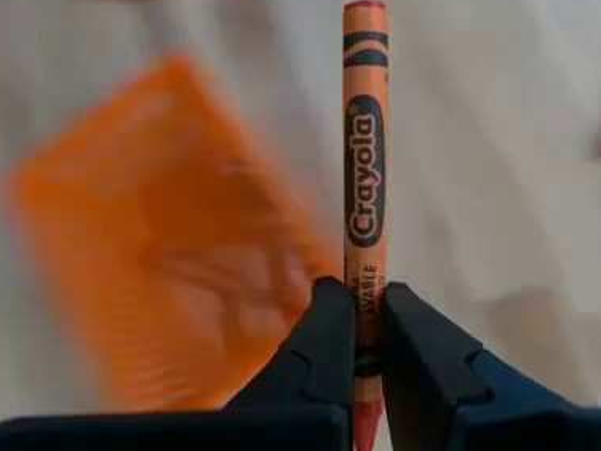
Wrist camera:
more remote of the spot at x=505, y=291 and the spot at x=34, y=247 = spot at x=34, y=247
